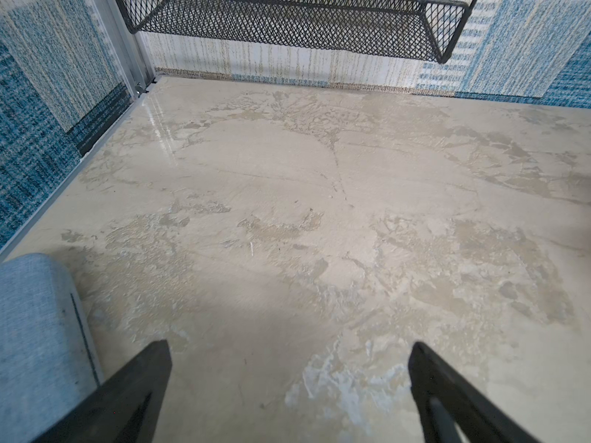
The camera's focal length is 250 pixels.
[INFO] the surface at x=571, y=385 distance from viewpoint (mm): 158
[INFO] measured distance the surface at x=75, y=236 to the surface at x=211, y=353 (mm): 149
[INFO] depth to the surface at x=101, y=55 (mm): 333
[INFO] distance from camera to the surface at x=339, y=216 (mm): 224
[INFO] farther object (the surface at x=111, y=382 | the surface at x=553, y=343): surface at x=553, y=343
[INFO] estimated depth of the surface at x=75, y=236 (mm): 198
